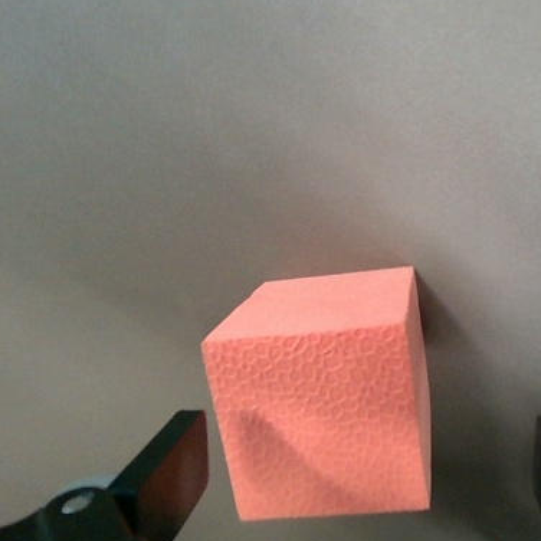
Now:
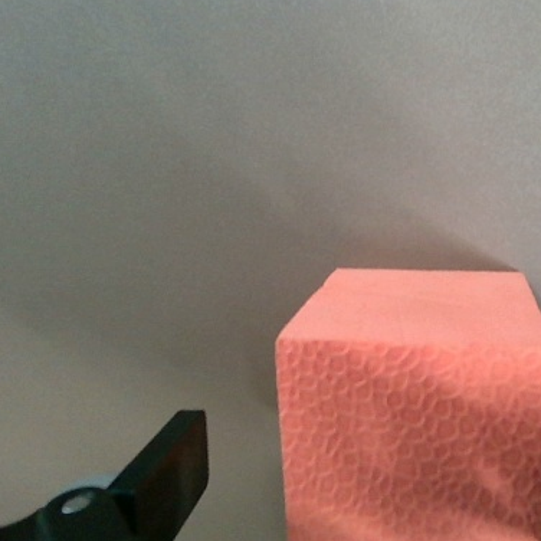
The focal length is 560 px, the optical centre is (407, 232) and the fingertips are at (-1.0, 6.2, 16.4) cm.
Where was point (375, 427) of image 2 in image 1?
[284, 399]
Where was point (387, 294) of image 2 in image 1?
[298, 292]
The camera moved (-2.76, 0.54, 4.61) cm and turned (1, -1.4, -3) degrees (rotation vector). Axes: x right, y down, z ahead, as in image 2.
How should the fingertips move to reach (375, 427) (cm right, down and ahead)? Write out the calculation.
Same point in image 1: (284, 399)
Lens distortion: small
Corrected for the turn = (284, 399) rotated by (-1, 1.4, 3) degrees = (289, 402)
Disparity in x = 289 - 375 = -86 px
Pixels from centre = 289 - 407 = -118 px
Depth = (focal length · move right - pixels from centre · move ahead) / disparity = (560 · (-2.76) - (-118) · 4.61) / (-86) = (-1545.6 - (-543.98)) / (-86) = -1001.62 / (-86) = 11.6 cm
Right of the camera = (x - centre x) · depth / focal length = (375 - 407) · 11.6 / 560 = -0.7 cm
Down from the camera = (y - centre y) · depth / focal length = (427 - 232) · 11.6 / 560 = 4.0 cm
Offset = (right, down, depth) - fingertips = (-0.7, 4.0, 11.6) - (-1.0, 6.2, 16.4) = (0.3, -2.2, -4.8) cm
Would the fingertips close on that exact spot? no
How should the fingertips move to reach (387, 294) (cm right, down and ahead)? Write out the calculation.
Same point in image 1: (298, 292)
Lens distortion: small
Corrected for the turn = (298, 292) rotated by (-1, 1.4, 3) degrees = (309, 296)
Disparity in x = 309 - 387 = -78 px
Pixels from centre = 309 - 407 = -98 px
Depth = (focal length · move right - pixels from centre · move ahead) / disparity = (560 · (-2.76) - (-98) · 4.61) / (-78) = (-1545.6 - (-451.78)) / (-78) = -1093.82 / (-78) = 14.0 cm
Right of the camera = (x - centre x) · depth / focal length = (387 - 407) · 14.0 / 560 = -0.5 cm
Down from the camera = (y - centre y) · depth / focal length = (294 - 232) · 14.0 / 560 = 1.6 cm
Offset = (right, down, depth) - fingertips = (-0.5, 1.6, 14.0) - (-1.0, 6.2, 16.4) = (0.5, -4.6, -2.4) cm
Would the fingertips close on that exact spot? no
